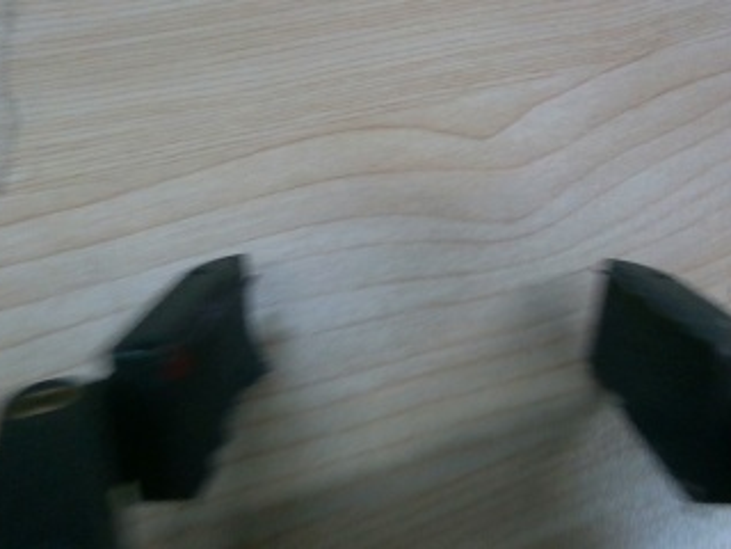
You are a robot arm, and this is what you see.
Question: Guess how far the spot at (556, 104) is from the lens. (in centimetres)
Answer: Approximately 13.3 centimetres.

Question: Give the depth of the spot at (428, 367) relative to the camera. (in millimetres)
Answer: 106 millimetres.

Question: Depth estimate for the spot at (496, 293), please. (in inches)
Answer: Looks like 4.4 inches.

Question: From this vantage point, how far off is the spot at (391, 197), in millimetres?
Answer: About 123 millimetres from the camera.

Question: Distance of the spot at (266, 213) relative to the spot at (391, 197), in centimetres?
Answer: Straight line: 3.1 centimetres.

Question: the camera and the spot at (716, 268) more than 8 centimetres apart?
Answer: yes

